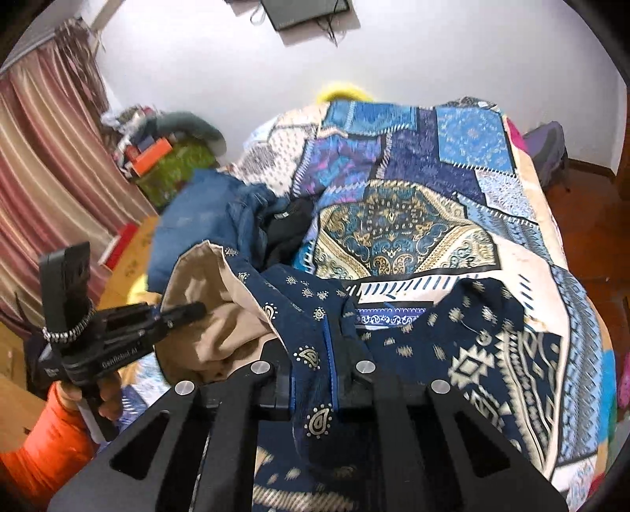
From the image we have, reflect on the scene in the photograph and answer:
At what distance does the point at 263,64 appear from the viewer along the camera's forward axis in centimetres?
103.3

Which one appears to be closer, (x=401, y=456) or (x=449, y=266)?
(x=401, y=456)

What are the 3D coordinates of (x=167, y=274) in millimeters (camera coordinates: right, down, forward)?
(-220, 22, 339)

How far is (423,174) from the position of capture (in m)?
0.388

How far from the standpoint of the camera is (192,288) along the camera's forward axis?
0.211m

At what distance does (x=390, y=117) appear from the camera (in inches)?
20.12

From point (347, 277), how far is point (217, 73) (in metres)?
1.542

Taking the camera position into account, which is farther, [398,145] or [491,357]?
[398,145]

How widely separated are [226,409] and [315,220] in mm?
336

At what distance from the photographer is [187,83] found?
1153 millimetres

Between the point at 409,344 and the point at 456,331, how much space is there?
4.2 centimetres

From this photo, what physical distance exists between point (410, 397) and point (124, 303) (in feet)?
2.786

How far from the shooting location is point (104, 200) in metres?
1.283

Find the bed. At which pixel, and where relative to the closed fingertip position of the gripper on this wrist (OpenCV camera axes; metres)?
[414,221], offset (0.124, -0.083, 0.135)

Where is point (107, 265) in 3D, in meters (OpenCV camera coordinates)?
(-0.991, 0.022, 0.903)

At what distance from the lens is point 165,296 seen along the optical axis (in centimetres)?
20.0

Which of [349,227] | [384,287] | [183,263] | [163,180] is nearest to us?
[183,263]

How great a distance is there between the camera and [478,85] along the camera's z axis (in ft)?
2.580
